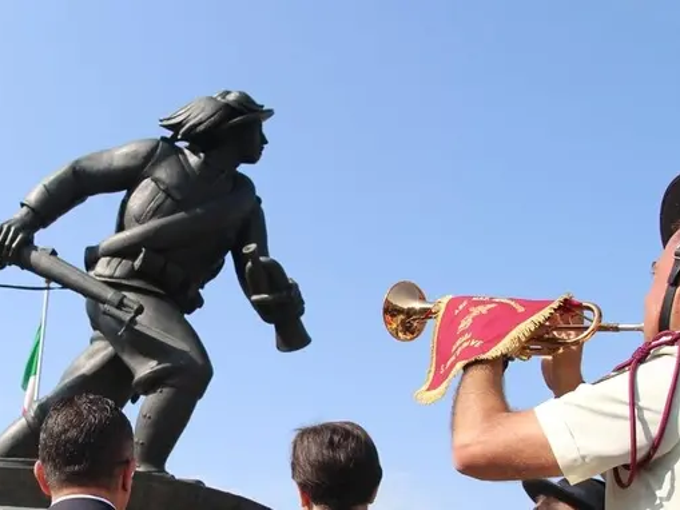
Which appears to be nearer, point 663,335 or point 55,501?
point 663,335

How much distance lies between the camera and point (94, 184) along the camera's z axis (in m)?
6.10

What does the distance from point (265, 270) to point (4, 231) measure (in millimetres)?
1431

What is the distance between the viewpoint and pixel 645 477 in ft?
6.50

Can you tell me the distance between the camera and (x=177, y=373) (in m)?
5.52

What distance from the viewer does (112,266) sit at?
5.94 m

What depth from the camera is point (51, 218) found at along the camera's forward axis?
599cm

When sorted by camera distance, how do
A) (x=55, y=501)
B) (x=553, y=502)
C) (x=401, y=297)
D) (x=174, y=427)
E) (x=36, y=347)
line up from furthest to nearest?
(x=36, y=347), (x=174, y=427), (x=553, y=502), (x=401, y=297), (x=55, y=501)

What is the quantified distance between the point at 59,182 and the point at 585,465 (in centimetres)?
462

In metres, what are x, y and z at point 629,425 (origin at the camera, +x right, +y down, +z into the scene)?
(0.54, 0.32, 1.92)

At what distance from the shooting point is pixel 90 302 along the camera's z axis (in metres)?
5.89

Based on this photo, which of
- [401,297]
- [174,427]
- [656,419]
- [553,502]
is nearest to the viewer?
[656,419]

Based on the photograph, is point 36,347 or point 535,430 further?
point 36,347

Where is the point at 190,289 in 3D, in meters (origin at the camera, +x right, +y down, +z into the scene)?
(-0.85, 0.19, 6.02)

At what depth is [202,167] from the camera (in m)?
6.07

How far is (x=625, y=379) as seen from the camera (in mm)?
1991

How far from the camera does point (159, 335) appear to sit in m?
5.63

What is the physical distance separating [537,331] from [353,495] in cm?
69

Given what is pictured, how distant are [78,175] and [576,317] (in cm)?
415

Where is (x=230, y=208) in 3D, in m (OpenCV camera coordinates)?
(-0.62, -0.26, 6.00)

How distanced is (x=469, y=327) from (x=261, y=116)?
163 inches

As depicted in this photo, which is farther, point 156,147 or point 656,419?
point 156,147

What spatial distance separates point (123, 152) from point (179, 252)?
2.27 ft
